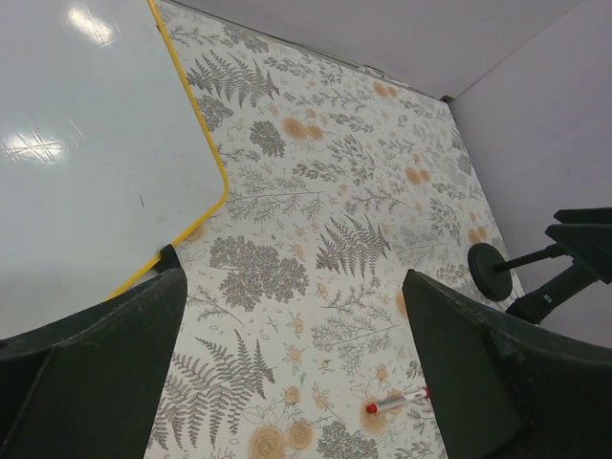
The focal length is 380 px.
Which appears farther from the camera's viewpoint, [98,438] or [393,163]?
[393,163]

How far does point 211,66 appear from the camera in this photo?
532mm

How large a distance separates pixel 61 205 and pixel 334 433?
1.157ft

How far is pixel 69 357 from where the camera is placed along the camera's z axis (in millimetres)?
75

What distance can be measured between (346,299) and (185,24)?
452 millimetres

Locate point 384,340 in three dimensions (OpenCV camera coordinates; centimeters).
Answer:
(11.7, 14.6, 50.7)

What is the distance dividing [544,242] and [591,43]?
1.309 feet

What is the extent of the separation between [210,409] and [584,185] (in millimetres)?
792

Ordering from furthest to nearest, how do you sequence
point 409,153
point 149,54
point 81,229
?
point 409,153 > point 149,54 > point 81,229

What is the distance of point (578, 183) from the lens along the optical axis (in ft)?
2.423

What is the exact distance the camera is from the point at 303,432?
394mm

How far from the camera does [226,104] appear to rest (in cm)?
51.7

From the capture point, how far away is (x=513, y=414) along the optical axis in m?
0.074

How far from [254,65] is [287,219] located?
0.264m

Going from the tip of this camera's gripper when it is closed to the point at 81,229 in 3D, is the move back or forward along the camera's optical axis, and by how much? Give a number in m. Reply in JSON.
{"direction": "forward", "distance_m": 0.145}

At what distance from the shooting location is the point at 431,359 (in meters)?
0.119

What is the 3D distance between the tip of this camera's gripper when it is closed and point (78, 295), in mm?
230

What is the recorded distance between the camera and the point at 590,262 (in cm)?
40.1

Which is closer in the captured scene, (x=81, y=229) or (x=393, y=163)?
(x=81, y=229)

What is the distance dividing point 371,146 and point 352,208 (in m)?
0.158

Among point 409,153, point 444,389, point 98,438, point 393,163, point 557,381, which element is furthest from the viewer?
point 409,153

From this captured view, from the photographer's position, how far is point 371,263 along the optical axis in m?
0.552

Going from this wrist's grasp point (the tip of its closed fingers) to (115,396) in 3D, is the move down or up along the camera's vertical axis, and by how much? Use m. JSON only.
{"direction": "down", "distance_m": 0.023}

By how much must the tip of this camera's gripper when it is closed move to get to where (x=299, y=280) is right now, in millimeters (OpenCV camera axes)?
(3, 41, 320)

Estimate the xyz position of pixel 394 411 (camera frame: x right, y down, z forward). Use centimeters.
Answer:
(12.1, 22.5, 47.0)

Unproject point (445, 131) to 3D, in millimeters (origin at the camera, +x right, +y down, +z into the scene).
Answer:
(337, -233, 858)
